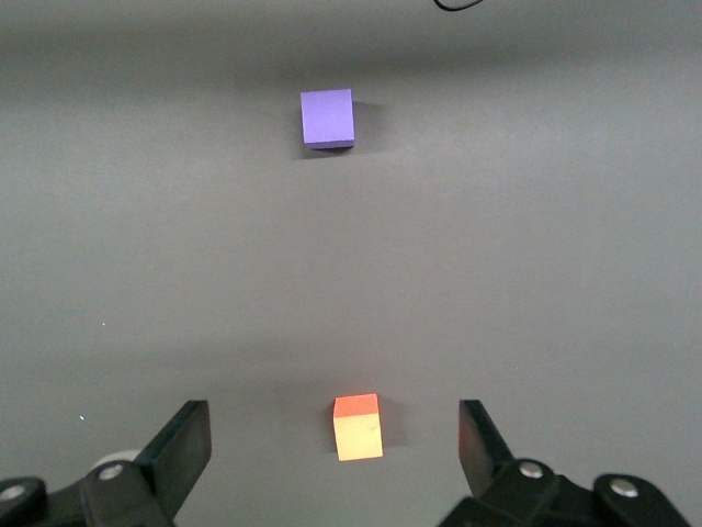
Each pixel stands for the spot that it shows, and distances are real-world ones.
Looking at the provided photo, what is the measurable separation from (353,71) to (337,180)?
0.143 m

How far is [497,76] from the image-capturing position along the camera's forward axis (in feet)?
1.830

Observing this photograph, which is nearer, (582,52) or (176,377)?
(582,52)

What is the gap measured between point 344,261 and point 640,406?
48.3cm

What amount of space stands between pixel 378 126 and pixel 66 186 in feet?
1.439

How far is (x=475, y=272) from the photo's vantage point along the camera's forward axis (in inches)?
23.36

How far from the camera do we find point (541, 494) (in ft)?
0.315

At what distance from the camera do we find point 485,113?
1.852 feet

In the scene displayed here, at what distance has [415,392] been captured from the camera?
618 millimetres

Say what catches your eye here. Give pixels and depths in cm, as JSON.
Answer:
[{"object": "purple block", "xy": [328, 118], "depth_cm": 51.1}, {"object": "orange block", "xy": [358, 429], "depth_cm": 56.6}]

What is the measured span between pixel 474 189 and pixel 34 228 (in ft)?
2.019

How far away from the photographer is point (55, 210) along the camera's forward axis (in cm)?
58.7

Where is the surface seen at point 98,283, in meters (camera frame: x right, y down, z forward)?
(-0.364, 0.027, 0.600)

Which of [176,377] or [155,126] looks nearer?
[155,126]

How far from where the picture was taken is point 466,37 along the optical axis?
552mm

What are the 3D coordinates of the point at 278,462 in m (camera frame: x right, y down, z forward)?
(-0.114, 0.297, 0.634)

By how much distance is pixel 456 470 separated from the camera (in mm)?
634
